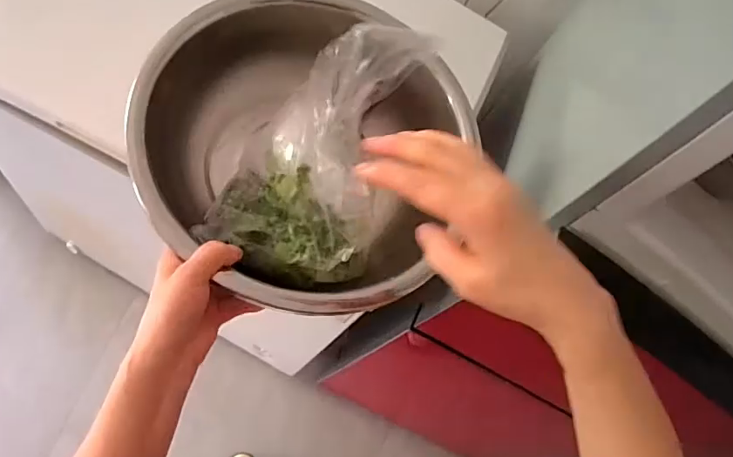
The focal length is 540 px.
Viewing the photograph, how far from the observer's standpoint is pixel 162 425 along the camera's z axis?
0.362m

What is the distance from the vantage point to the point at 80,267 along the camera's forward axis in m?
1.301

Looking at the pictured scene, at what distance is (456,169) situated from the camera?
31.6 cm

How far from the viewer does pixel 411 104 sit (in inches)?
23.98

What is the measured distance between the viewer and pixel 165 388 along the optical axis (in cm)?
36.4
